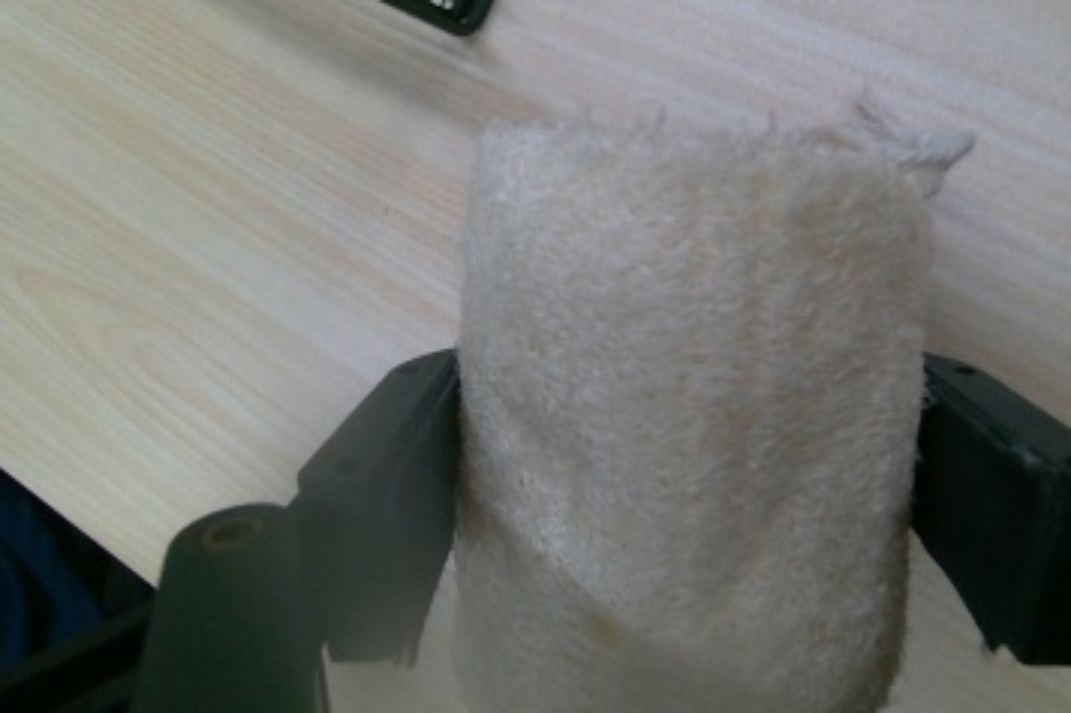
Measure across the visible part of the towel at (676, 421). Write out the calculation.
Real span ≈ 5.4 cm
Edge pixels: (464, 413), (915, 431)
Span in pixels = √((915 - 464)² + (431 - 413)²) = 451 px
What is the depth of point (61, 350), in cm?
20.4
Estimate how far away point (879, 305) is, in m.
0.071
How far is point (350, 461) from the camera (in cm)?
7.1
